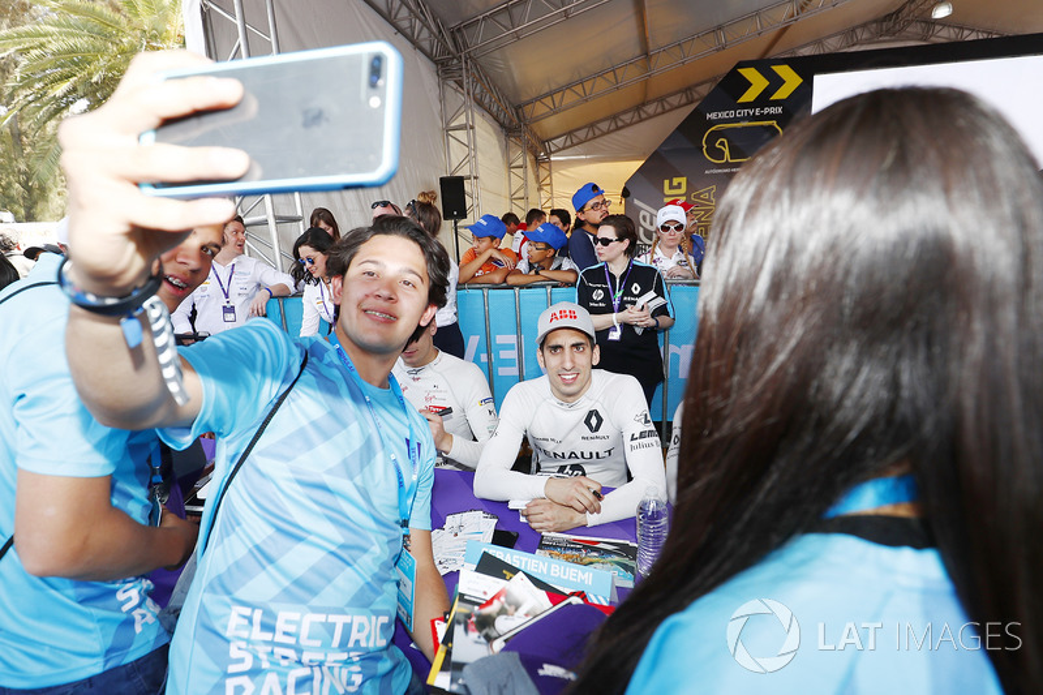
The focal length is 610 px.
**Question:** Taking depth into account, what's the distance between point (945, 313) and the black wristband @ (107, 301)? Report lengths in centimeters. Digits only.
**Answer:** 51.7

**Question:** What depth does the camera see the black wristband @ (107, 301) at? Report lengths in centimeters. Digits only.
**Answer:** 41.9

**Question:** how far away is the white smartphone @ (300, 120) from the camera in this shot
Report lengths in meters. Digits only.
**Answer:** 0.383

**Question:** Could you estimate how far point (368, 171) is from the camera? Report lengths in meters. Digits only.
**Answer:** 0.376

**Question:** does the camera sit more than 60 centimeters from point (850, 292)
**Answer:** Nope.

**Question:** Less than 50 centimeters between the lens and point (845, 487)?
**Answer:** Yep.

